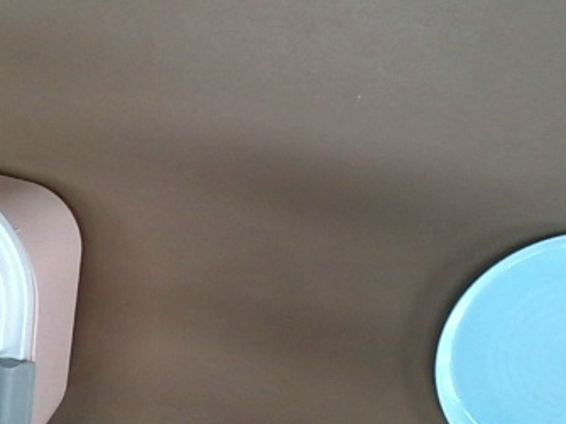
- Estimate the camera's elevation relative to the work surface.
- 44.5 cm
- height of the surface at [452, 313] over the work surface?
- 1.8 cm
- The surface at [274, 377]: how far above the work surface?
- 0.0 cm
